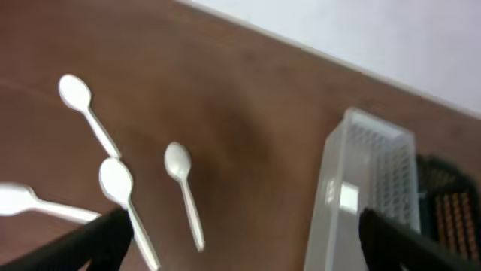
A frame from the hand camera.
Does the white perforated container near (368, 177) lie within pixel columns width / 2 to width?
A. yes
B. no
A
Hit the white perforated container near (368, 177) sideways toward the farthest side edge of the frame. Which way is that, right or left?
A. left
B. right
A
